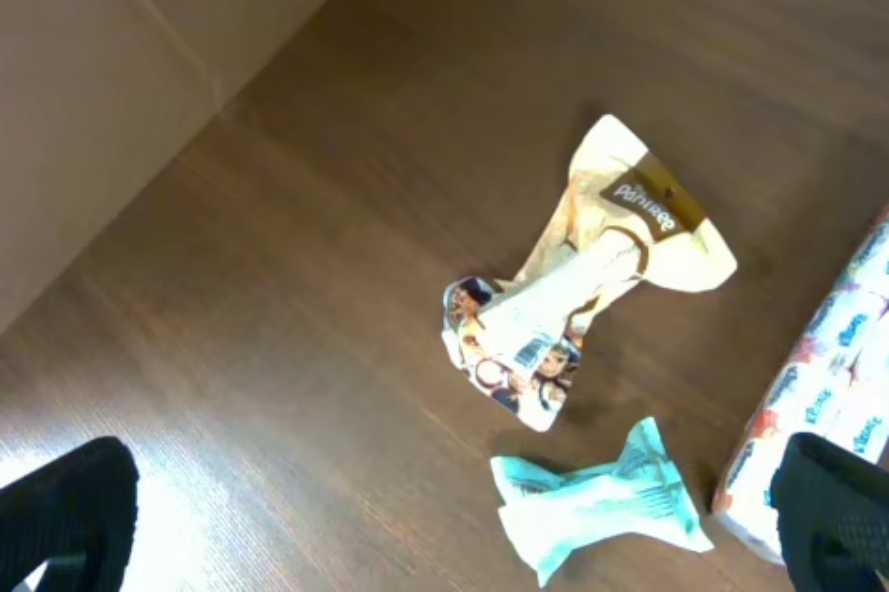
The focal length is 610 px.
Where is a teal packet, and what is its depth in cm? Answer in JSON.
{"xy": [624, 497], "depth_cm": 36.2}
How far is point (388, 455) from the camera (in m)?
0.439
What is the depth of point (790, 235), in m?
0.455
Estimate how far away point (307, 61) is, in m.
0.601
